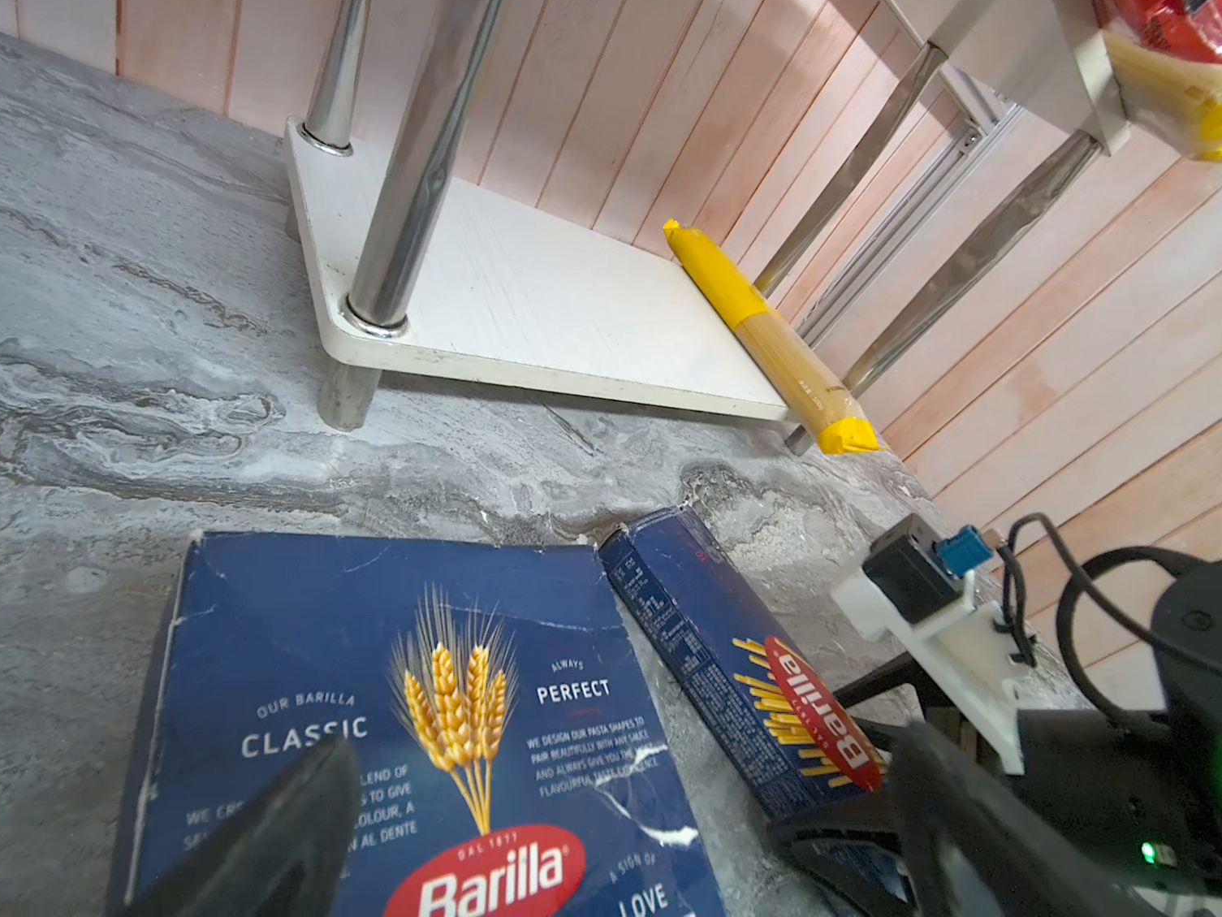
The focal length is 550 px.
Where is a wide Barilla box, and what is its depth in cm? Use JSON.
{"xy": [451, 655], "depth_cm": 16.9}
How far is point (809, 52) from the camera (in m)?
0.62
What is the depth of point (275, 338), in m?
0.30
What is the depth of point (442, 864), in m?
0.13
